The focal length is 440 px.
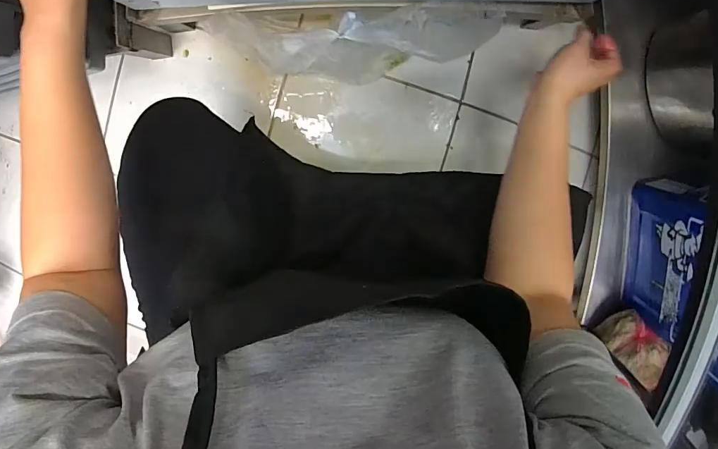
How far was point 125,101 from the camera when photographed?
67.2 centimetres

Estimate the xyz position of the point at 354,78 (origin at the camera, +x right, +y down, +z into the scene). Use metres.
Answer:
(-0.001, -0.235, 0.681)

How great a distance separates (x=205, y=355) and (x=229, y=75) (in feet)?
1.94

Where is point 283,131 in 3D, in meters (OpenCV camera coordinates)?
(-0.124, -0.155, 0.706)

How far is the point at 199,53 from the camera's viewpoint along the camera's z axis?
66.2cm

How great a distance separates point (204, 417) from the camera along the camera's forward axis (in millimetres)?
162

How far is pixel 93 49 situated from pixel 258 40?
0.739 feet

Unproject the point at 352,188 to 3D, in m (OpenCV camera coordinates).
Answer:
(-0.008, -0.043, 0.521)

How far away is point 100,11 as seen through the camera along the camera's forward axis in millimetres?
428

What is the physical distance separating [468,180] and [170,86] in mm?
515

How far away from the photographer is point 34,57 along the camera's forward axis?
21.1 centimetres

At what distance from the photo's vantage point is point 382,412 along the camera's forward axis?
20.6 cm

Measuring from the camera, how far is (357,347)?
22.6 cm

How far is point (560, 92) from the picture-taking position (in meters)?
0.38

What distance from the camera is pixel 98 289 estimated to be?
260 mm

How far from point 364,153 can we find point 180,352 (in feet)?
1.83
